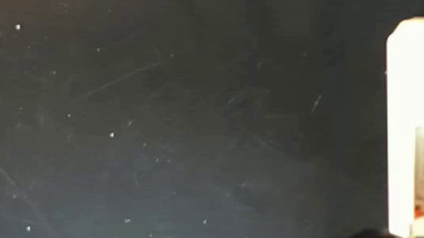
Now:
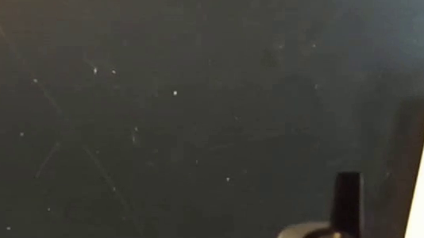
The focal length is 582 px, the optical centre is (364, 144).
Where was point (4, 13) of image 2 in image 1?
out of view
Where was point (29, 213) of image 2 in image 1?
out of view
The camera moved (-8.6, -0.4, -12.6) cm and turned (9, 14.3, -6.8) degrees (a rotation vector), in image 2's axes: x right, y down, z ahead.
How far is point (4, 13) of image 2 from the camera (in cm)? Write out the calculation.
Same point in image 1: out of view, so can't triangulate
Estimated depth: about 32.2 cm
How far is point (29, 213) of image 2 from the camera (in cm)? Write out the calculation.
Same point in image 1: out of view, so can't triangulate
Estimated depth: about 34.1 cm
